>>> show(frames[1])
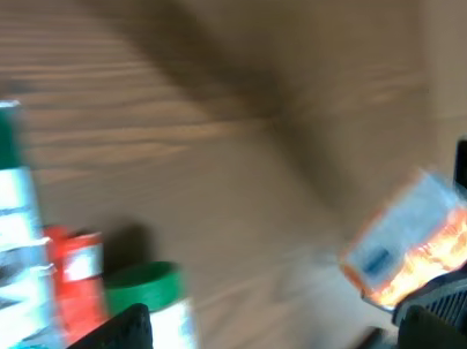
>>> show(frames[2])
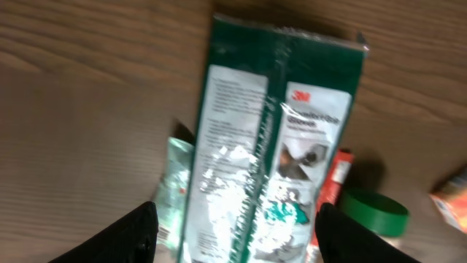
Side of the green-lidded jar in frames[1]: left.
